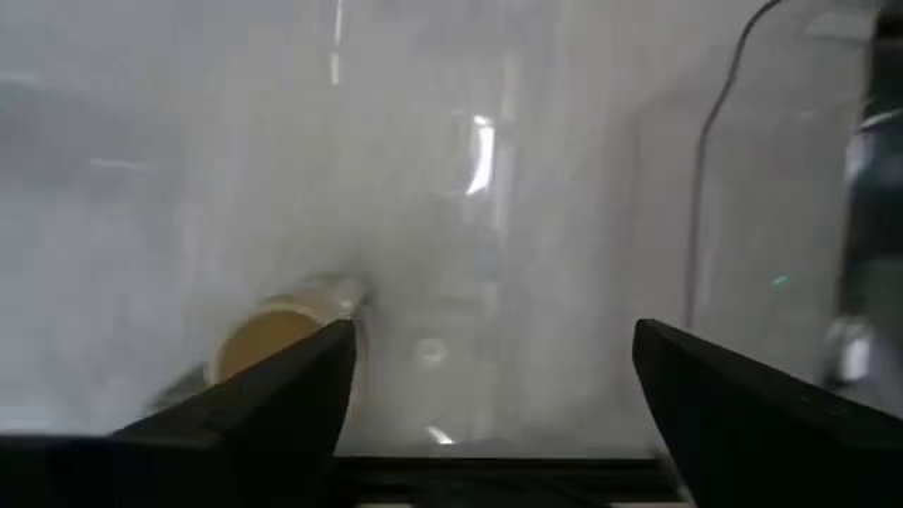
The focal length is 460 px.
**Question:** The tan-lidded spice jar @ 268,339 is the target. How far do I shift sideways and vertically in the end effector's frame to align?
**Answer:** 8.4 cm left; 3.6 cm down.

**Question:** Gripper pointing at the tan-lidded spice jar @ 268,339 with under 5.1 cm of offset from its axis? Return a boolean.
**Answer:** false

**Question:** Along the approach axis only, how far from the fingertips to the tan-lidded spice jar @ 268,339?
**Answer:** Roughly 6.1 cm.

